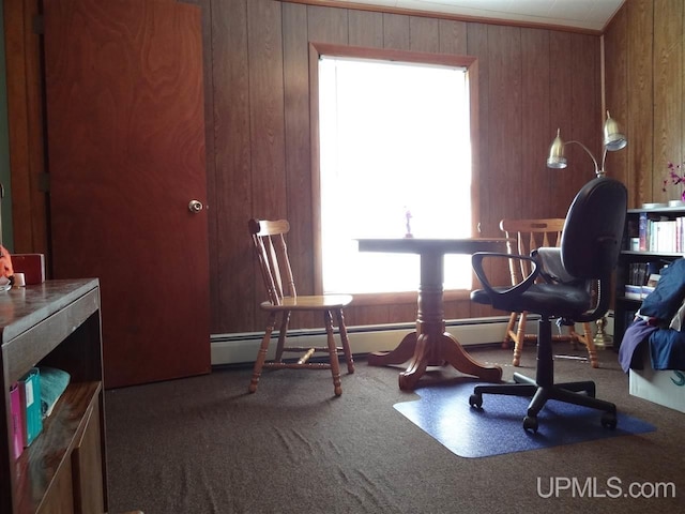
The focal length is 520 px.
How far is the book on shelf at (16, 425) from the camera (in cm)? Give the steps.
Opposite edges: (15, 384), (19, 456)
Actual size ~ 12.1 cm
Size in the image = sqrt((19 - 15)**2 + (456 - 384)**2) = 72 px
Distance = focal length * actual size / size in the image = 520 * 12.1 / 72 = 87.4 cm
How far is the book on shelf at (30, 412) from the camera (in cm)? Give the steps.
Opposite edges: (30, 370), (34, 440)
Actual size ~ 13.0 cm
Size in the image = sqrt((34 - 30)**2 + (440 - 370)**2) = 70 px
Distance = focal length * actual size / size in the image = 520 * 13.0 / 70 = 96.6 cm
